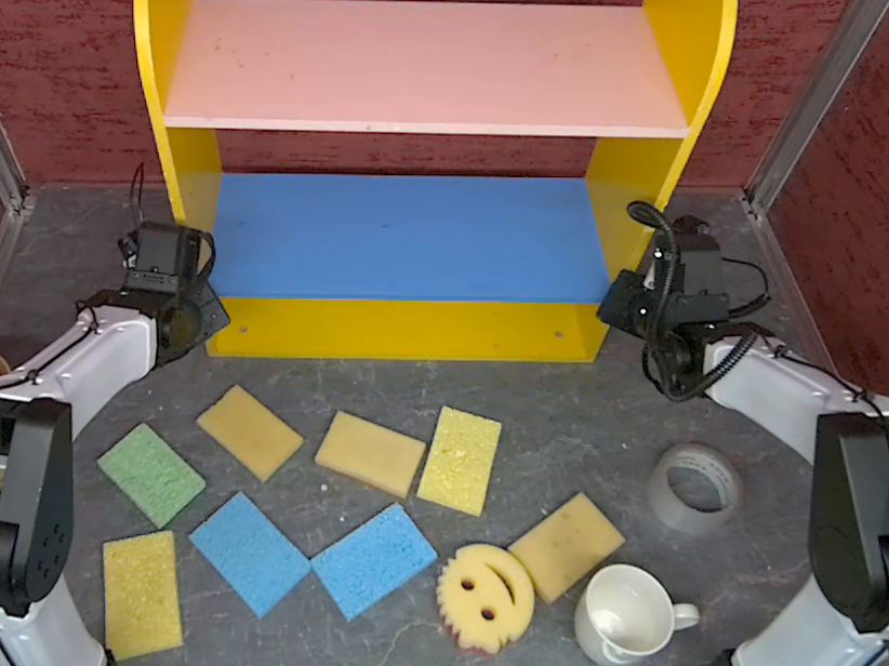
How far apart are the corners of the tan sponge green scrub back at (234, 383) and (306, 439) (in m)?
0.120
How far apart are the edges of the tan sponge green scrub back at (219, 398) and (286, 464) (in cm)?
11.6
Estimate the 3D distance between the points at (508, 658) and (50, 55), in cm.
95.1
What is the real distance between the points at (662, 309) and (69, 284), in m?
0.792
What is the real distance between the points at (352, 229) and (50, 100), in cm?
50.8
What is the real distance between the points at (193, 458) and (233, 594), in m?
0.171
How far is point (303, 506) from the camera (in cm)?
90.8
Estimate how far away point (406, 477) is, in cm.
91.9
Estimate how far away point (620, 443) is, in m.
0.964
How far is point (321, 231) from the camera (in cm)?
99.5
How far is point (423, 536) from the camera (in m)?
0.875
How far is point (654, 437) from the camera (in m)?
0.971
